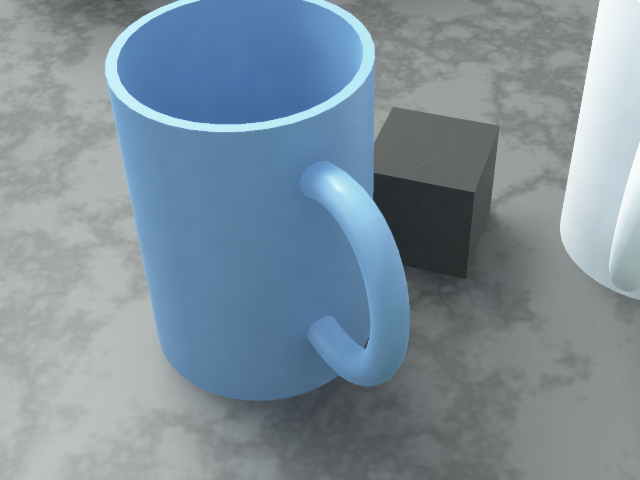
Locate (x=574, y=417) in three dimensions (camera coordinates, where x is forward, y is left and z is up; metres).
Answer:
(0.290, -0.075, -0.052)

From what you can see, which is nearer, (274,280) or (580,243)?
(274,280)

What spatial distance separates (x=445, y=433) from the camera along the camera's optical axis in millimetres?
287

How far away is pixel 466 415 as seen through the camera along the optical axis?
29.1 centimetres

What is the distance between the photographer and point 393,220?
328 mm

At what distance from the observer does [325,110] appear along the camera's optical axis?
0.24m

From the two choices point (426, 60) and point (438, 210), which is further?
point (426, 60)

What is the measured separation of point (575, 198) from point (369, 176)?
3.60 inches

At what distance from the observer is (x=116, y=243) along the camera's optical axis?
13.89 inches

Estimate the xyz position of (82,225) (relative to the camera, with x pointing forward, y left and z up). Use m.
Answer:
(0.361, 0.087, 0.005)

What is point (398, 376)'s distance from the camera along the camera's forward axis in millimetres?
303

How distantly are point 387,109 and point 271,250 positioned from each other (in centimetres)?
16.8

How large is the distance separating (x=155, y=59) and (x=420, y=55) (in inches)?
7.42

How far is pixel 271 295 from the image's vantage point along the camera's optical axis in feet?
0.88

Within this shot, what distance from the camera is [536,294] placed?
1.076 ft

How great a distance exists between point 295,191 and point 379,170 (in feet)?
0.25

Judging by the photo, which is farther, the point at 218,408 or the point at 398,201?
the point at 398,201
